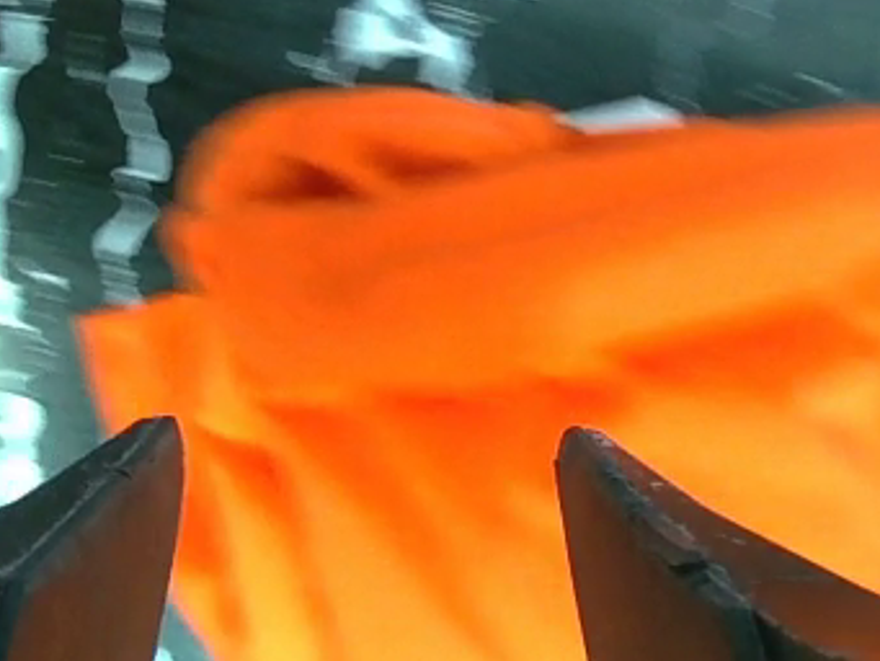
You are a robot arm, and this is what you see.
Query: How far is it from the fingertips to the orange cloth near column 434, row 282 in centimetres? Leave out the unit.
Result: 6.8
